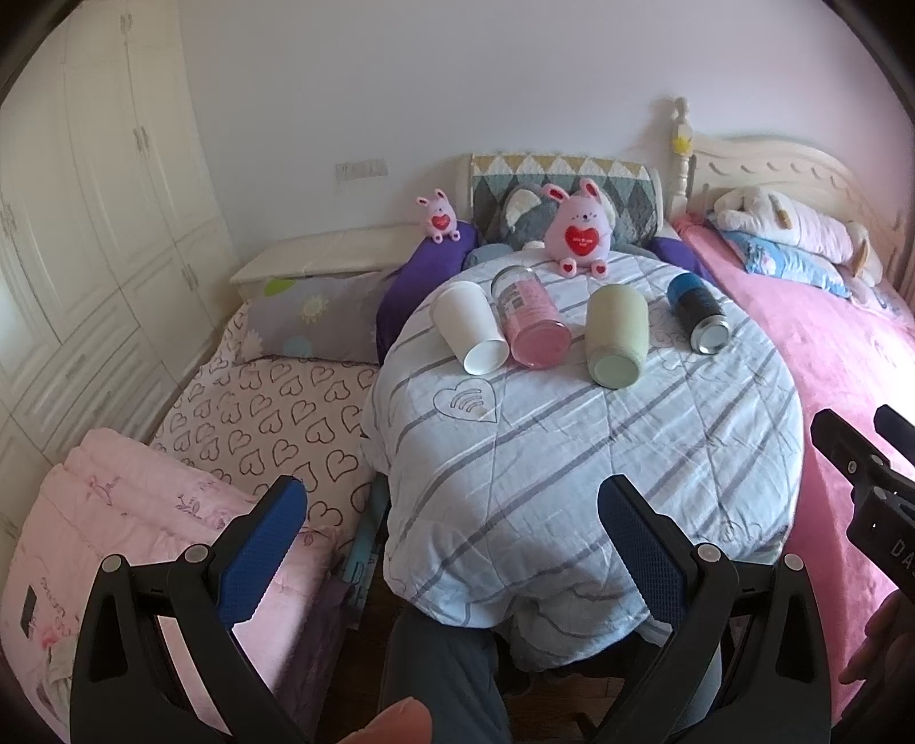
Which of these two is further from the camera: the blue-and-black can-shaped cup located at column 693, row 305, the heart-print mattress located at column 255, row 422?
heart-print mattress

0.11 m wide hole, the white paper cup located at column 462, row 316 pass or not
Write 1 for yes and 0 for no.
1

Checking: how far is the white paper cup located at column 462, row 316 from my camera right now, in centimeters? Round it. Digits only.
37

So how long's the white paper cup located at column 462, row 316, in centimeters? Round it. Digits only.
11

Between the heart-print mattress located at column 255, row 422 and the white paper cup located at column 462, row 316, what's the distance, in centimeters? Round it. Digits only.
87

